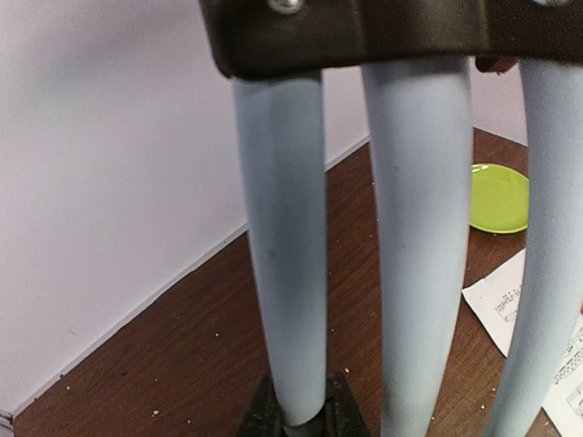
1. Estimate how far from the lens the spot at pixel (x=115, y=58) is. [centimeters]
The spot at pixel (x=115, y=58) sits about 31 centimeters away.
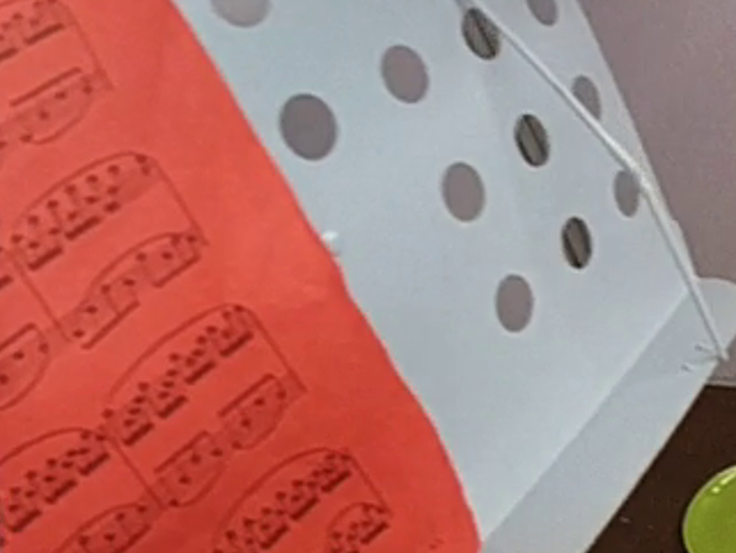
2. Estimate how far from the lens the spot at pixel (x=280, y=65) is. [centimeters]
The spot at pixel (x=280, y=65) sits about 22 centimeters away.
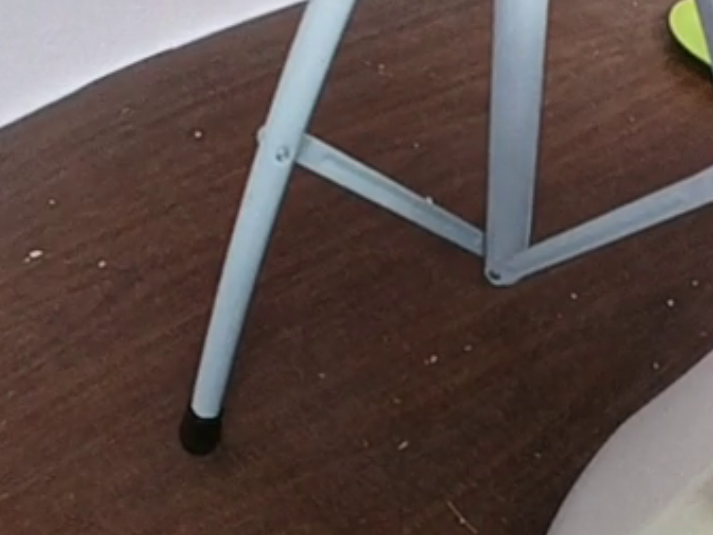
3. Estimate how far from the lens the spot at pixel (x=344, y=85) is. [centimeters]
The spot at pixel (x=344, y=85) sits about 51 centimeters away.
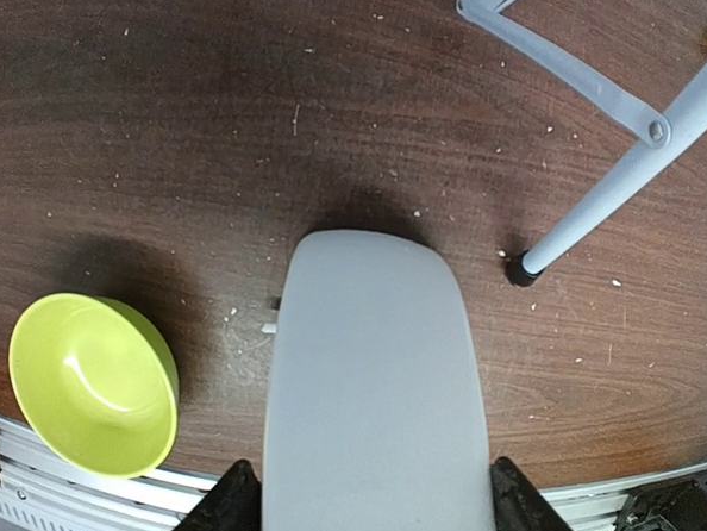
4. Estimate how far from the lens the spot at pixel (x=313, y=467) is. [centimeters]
The spot at pixel (x=313, y=467) sits about 9 centimeters away.
